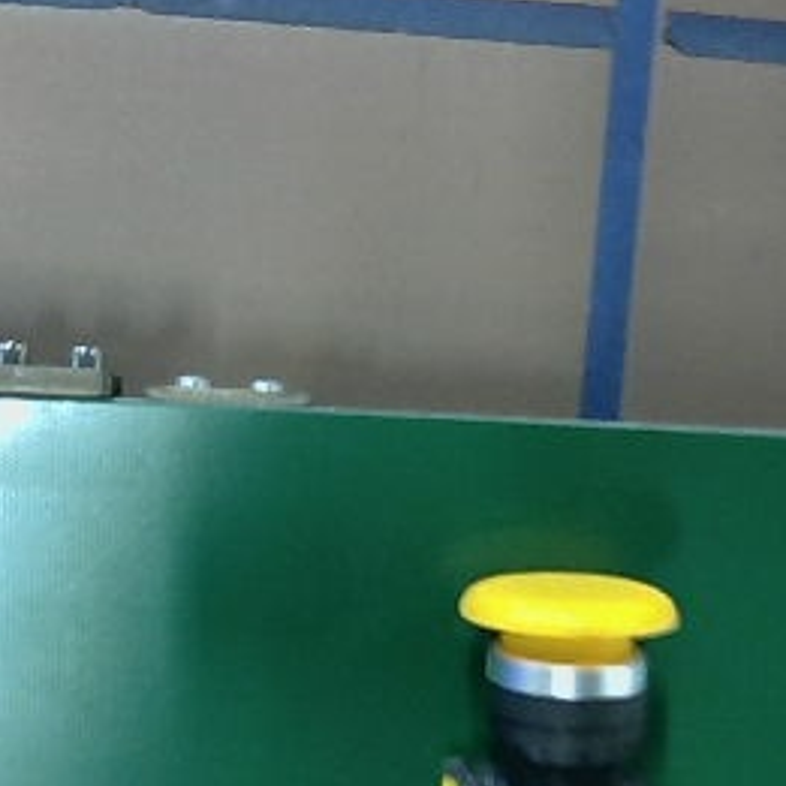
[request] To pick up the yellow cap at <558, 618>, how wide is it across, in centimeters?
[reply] approximately 1.8 centimeters
